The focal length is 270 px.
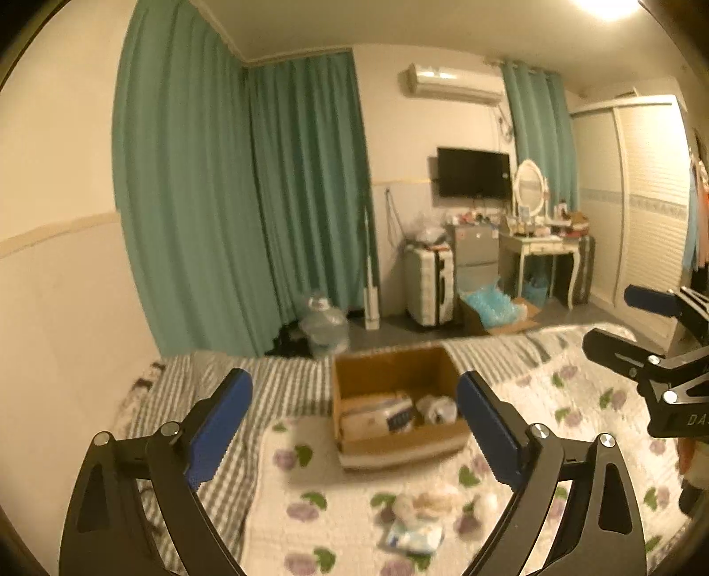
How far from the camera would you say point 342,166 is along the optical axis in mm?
2057

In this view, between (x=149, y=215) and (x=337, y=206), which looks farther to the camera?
(x=337, y=206)

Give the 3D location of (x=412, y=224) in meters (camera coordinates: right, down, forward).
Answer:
(0.509, -0.616, 2.186)

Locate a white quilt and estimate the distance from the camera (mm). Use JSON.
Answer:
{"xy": [346, 523], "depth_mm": 304}

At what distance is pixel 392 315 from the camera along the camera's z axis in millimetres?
2438

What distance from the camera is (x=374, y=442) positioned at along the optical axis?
339 mm

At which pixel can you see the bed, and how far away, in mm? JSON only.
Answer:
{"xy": [576, 399], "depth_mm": 402}

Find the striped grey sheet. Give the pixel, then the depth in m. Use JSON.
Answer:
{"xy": [284, 386], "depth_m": 0.594}

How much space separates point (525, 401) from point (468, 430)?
0.195 metres

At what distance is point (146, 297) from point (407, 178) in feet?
6.621

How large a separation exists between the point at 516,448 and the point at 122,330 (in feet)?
2.676

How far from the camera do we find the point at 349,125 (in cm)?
194.5

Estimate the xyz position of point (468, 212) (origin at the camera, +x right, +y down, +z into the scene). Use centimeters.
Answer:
(100.1, -73.3, 210.6)

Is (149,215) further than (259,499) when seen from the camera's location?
Yes

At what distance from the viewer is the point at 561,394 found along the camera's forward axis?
1.422 feet

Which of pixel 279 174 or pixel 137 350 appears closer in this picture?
pixel 137 350

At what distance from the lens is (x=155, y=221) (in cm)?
78.9

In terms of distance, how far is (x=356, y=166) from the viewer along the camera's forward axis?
2.085 metres

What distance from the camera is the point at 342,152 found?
2.008 metres

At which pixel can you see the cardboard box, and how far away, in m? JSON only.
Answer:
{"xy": [399, 368], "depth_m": 0.522}

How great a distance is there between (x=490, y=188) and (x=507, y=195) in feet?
0.633
